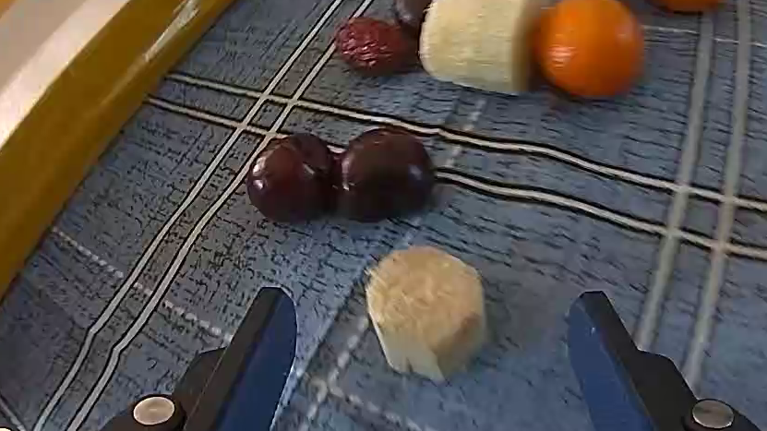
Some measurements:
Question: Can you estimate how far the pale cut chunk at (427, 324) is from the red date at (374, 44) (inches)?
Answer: 4.2 in

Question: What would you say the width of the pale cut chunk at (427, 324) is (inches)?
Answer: 1.1 in

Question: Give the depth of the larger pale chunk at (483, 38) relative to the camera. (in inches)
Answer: 6.7 in

